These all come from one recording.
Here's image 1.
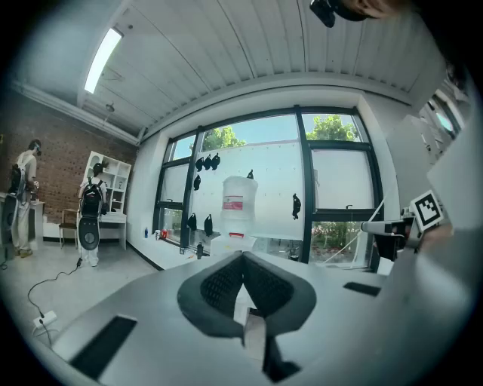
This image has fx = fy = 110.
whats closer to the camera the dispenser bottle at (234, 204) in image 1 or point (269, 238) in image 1 the dispenser bottle at (234, 204) in image 1
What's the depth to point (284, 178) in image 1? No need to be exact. 1.3 metres
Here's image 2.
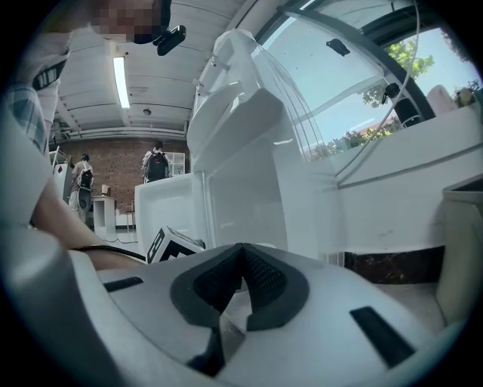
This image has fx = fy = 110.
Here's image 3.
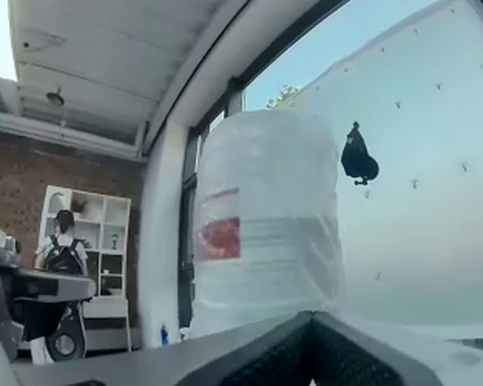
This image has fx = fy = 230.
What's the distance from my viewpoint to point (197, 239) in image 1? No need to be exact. 1.7 metres
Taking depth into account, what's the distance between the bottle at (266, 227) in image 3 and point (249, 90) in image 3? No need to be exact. 1.8 metres
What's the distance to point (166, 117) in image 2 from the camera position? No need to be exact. 2.6 metres
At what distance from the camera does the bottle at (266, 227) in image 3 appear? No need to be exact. 0.3 metres
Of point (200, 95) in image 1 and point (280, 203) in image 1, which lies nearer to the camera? point (280, 203) in image 1
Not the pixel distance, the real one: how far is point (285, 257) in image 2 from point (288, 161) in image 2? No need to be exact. 0.1 metres
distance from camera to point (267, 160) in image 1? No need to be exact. 1.5 metres
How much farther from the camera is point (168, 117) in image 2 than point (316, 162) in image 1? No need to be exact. 1.5 metres
